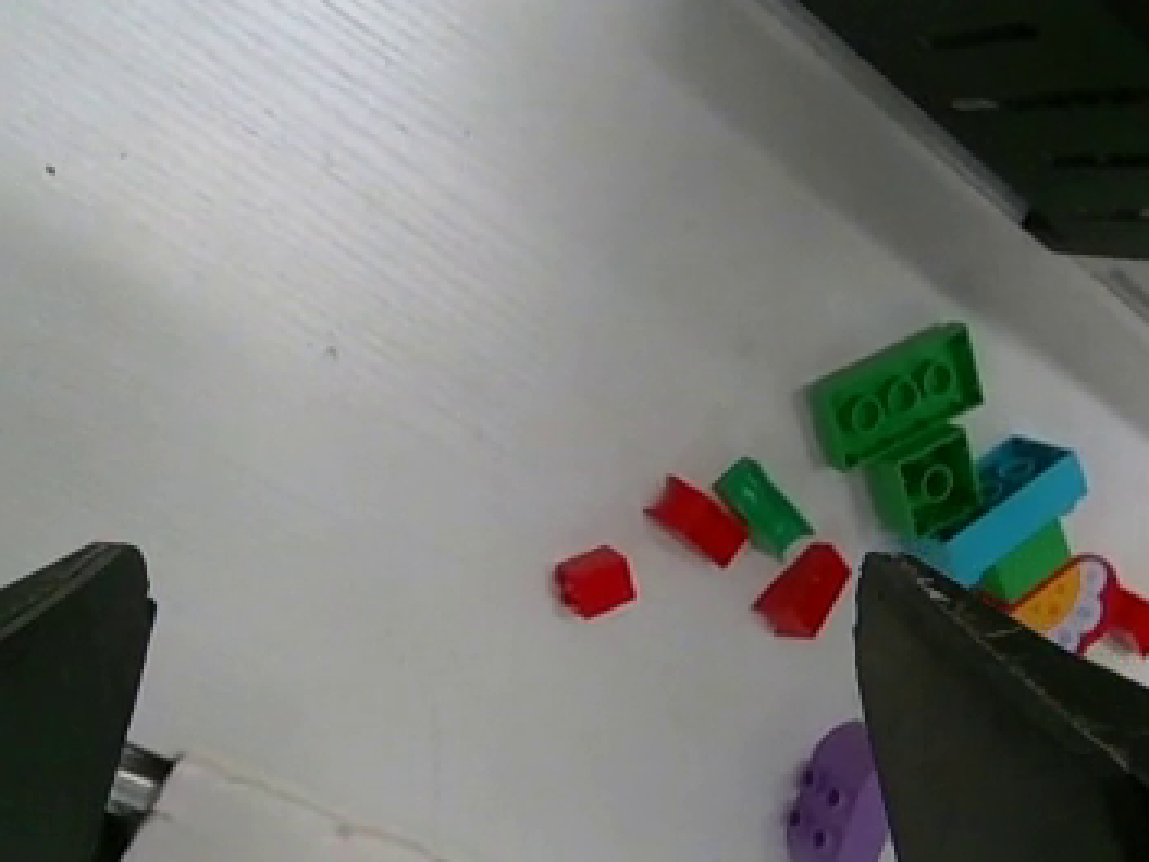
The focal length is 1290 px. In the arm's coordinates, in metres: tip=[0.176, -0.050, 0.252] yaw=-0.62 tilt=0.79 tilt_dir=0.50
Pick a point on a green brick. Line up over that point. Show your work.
Green brick: at (915, 386)
Where the gripper would land: (184, 345)
Error right in the image ~ 0.251 m
Error up in the image ~ -0.024 m
Image right, in the arm's axes = (cos(yaw), sin(yaw)) = (cos(-0.62), sin(-0.62)) = (0.814, -0.581)
Image up, in the arm's axes = (-sin(yaw), cos(yaw)) = (0.581, 0.814)
Move = error right * image right + error up * image up = 0.251 * (0.814, -0.581) + (-0.024) * (0.581, 0.814) = (0.190, -0.165) m
New position = tip + move = (0.176, -0.050) + (0.190, -0.165) = (0.366, -0.215) m
Distance to move = sqrt(0.190**2 + (-0.165)**2) = 0.252 m
Lined up already (within 0.02 m)? 0.252 >= 0.02, so no
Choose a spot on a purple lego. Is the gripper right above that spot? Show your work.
Purple lego: at (837, 814)
Where the gripper would land: (184, 345)
Error right in the image ~ 0.218 m
Error up in the image ~ -0.178 m
Image right, in the arm's axes = (cos(yaw), sin(yaw)) = (cos(-0.62), sin(-0.62)) = (0.814, -0.581)
Image up, in the arm's axes = (-sin(yaw), cos(yaw)) = (0.581, 0.814)
Move = error right * image right + error up * image up = 0.218 * (0.814, -0.581) + (-0.178) * (0.581, 0.814) = (0.074, -0.272) m
New position = tip + move = (0.176, -0.050) + (0.074, -0.272) = (0.250, -0.322) m
Distance to move = sqrt(0.074**2 + (-0.272)**2) = 0.282 m
Lined up (within 0.02 m)? 0.282 >= 0.02, so no
